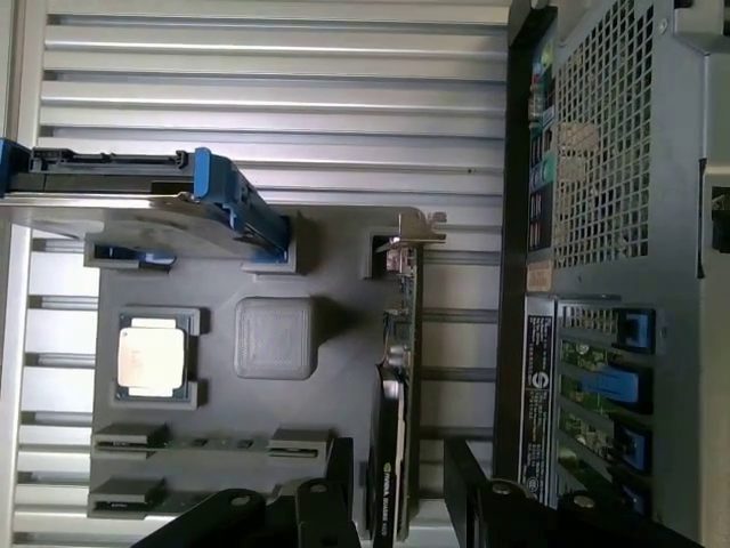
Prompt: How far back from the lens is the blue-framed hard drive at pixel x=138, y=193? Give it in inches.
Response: 5.9

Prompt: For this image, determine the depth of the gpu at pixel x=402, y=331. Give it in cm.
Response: 22.8

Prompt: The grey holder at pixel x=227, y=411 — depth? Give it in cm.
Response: 29.5

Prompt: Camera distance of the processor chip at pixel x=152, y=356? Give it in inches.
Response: 11.2

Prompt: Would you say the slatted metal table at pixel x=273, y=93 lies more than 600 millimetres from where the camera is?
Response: no

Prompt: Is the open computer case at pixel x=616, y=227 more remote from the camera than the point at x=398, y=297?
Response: no

